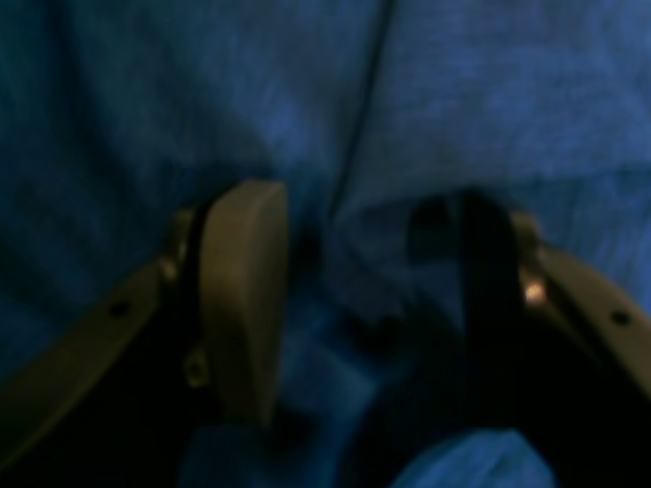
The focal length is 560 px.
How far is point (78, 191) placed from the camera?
0.425 ft

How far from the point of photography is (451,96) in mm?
111

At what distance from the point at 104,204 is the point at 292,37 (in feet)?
0.187

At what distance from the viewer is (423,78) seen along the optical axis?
0.112 m

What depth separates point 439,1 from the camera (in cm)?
11.3

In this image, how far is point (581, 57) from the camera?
0.364 feet

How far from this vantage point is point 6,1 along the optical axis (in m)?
0.140

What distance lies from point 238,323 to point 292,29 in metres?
0.077

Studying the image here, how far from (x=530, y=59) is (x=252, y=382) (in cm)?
8.2

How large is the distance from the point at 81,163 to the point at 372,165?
6.8 cm

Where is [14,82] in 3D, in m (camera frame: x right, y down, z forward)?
(-0.075, -0.039, 0.142)

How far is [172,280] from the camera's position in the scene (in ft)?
0.291

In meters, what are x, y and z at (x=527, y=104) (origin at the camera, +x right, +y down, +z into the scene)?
(0.041, -0.028, 0.110)

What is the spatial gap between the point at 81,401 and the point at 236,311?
0.027 metres

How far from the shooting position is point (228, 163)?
12.6 cm

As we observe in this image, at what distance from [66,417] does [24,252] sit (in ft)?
0.260

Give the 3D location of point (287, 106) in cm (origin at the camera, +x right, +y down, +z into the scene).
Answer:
(-0.8, -3.0, 12.7)

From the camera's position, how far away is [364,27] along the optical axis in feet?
0.419
